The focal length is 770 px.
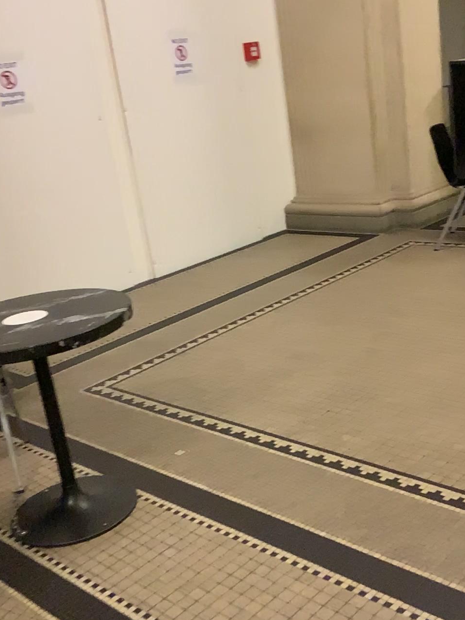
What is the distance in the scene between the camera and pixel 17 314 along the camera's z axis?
260 centimetres

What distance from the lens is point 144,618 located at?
6.86 feet

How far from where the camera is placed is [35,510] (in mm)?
2738

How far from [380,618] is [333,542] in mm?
367

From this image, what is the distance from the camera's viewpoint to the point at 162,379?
3.75 m

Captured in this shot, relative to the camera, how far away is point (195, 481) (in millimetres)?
2784

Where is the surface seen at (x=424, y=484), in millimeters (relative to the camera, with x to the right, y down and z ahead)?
(638, 583, 2537)

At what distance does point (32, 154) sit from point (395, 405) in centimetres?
301

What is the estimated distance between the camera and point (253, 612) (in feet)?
6.74

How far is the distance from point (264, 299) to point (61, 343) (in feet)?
8.48

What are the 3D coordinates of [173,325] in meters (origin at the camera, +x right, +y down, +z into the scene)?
(-0.35, 0.09, 4.54)

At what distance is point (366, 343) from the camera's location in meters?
3.84

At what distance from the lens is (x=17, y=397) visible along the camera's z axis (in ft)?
11.9

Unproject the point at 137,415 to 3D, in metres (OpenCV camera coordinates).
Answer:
(-0.42, 0.47, 3.40)

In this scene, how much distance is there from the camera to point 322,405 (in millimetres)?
3235

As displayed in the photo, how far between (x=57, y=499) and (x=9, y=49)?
124 inches
